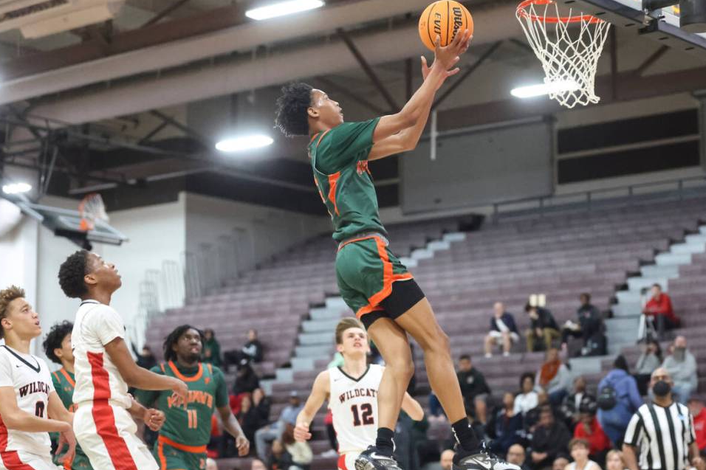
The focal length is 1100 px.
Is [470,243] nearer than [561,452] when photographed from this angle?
No

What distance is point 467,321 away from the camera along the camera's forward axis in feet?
66.7

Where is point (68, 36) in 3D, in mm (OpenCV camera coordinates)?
(-5999, -4186, 23164)

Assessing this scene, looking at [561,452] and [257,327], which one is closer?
[561,452]

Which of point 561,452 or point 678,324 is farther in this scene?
point 678,324

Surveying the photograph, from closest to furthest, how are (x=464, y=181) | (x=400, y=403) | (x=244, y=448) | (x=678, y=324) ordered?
(x=400, y=403) → (x=244, y=448) → (x=678, y=324) → (x=464, y=181)

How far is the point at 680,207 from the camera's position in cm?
2295

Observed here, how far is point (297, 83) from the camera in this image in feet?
20.9

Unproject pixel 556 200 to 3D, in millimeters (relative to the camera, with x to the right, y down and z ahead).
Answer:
(4880, -833, 26382)

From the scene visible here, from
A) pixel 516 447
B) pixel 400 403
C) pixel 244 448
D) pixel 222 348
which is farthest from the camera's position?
pixel 222 348

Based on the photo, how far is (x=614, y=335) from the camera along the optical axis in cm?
1854

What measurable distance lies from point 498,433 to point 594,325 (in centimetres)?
317

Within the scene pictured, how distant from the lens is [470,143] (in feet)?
91.4

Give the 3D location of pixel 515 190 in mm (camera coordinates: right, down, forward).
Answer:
(3953, -1080, 26818)

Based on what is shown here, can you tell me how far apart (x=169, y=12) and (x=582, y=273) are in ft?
29.3

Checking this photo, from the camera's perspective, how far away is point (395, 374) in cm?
571

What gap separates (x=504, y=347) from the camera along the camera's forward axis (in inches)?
733

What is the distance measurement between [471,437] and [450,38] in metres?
2.07

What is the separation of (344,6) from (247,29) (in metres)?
1.80

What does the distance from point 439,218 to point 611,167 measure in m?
4.47

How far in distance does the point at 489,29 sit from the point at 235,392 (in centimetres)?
791

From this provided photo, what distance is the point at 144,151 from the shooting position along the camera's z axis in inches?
1082

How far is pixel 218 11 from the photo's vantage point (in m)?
17.4
